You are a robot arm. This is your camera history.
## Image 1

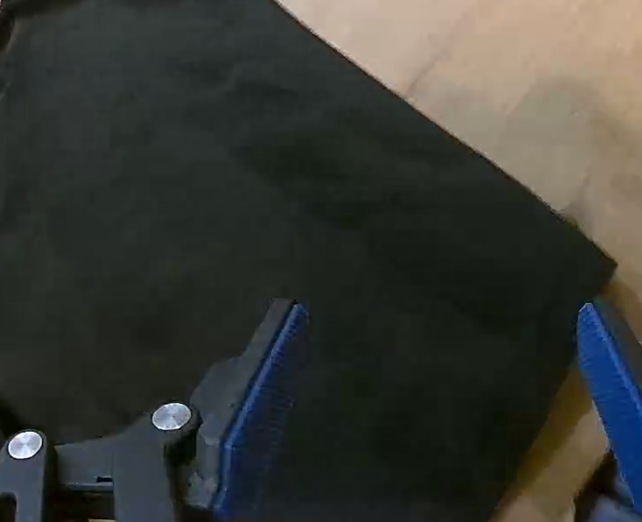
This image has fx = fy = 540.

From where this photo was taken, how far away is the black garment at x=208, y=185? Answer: 213 millimeters
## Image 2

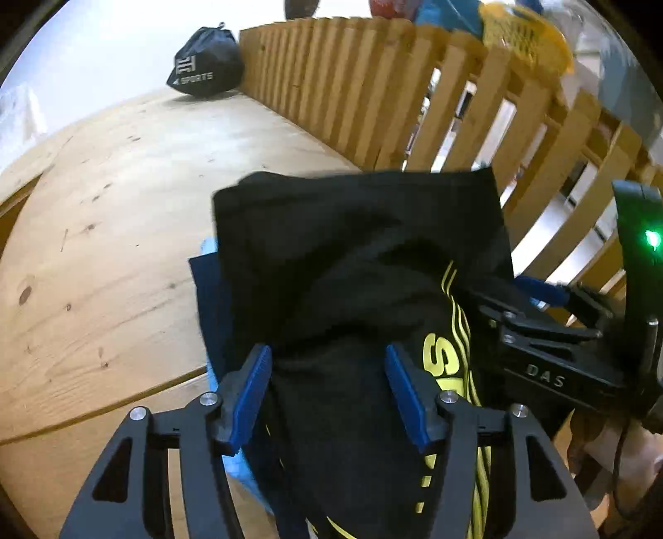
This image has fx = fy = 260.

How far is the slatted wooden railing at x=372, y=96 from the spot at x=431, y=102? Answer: 117 millimeters
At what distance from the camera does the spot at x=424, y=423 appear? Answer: 64 millimeters
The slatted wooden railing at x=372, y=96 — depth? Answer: 333 millimeters
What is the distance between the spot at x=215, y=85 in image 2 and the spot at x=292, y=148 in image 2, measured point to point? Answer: 498 millimeters
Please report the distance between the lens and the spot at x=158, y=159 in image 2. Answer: 346 millimeters
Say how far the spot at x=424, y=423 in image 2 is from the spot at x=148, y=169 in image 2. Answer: 479 millimeters
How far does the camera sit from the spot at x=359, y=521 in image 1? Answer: 157 millimeters
